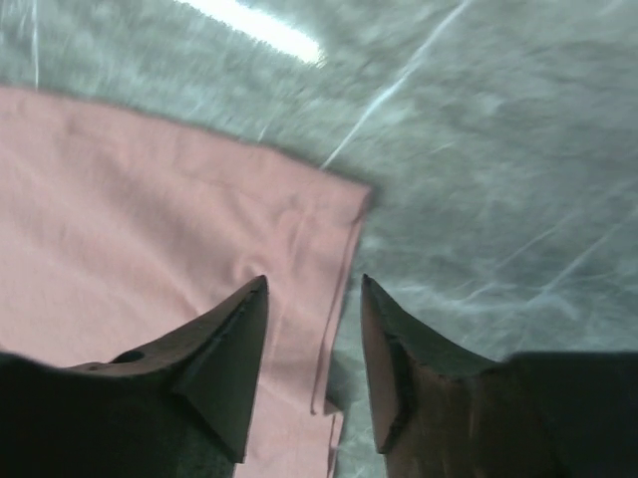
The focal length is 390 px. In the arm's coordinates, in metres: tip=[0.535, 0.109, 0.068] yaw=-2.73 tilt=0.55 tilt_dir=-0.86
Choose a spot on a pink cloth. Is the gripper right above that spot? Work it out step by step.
Pink cloth: pixel (138, 218)
Spot straight below the gripper: (334, 241)
Offset right in the image ≈ -0.108 m
Offset up in the image ≈ 0.006 m
Image right, in the arm's axes = (cos(yaw), sin(yaw)) = (cos(-2.73), sin(-2.73)) = (-0.916, -0.400)
Image up, in the arm's axes = (-sin(yaw), cos(yaw)) = (0.400, -0.916)
Move = offset right * image right + offset up * image up = -0.108 * (-0.916, -0.400) + 0.006 * (0.400, -0.916) = (0.101, 0.038) m
Goal = tip + move = (0.535, 0.109) + (0.101, 0.038) = (0.636, 0.147) m
Length of the move = sqrt(0.101^2 + 0.038^2) = 0.108 m
Lined up (within 0.02 m)? 0.108 >= 0.02, so no
